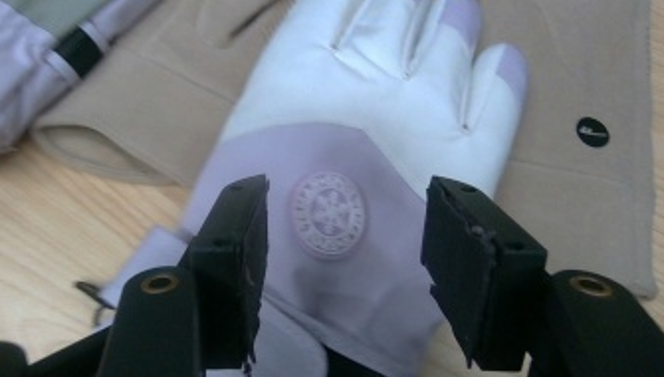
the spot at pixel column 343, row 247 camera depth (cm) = 14.1
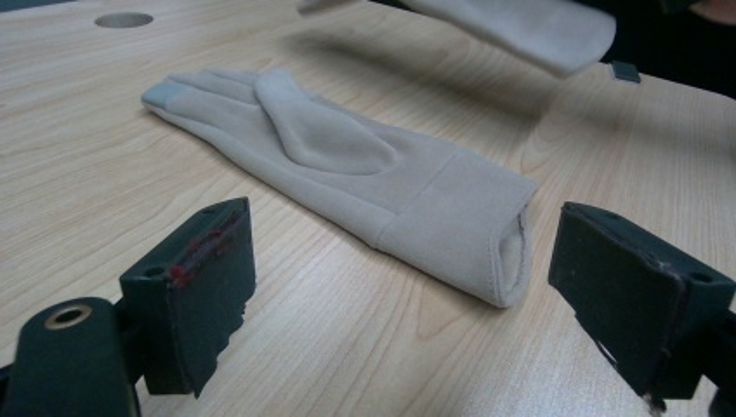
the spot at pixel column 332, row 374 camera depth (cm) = 12.3
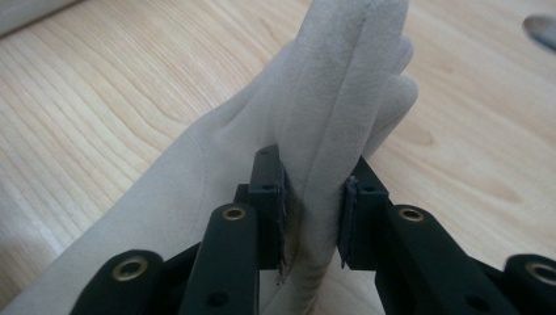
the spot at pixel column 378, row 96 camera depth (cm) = 7.9
